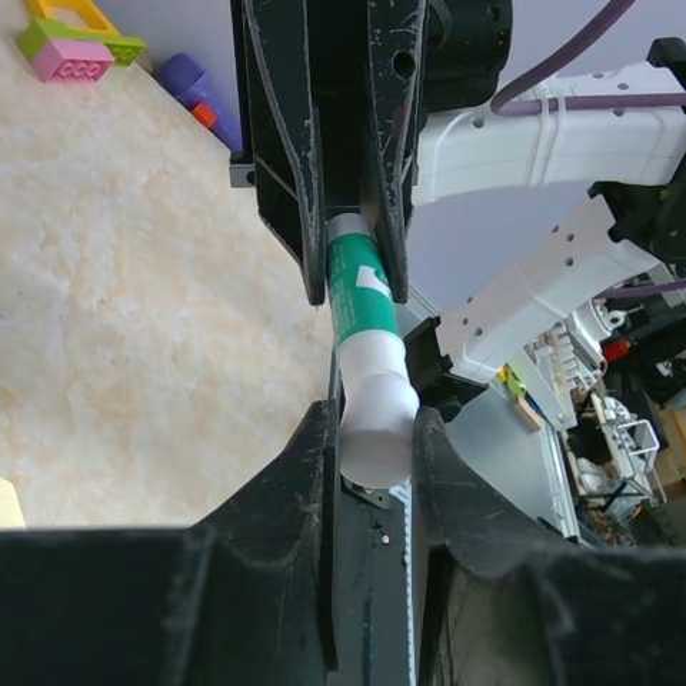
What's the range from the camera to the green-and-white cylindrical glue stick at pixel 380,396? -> Roughly 5.6 inches.
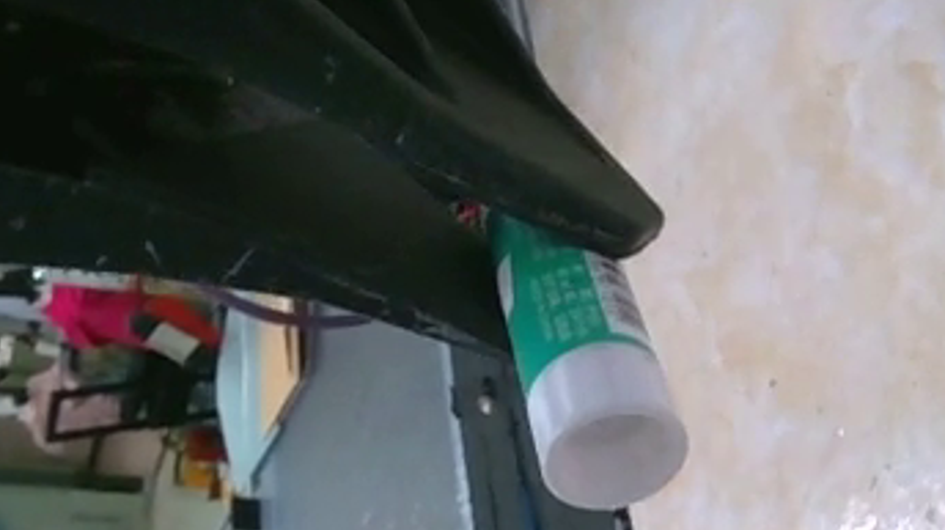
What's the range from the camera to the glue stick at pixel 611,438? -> Roughly 6.1 inches.
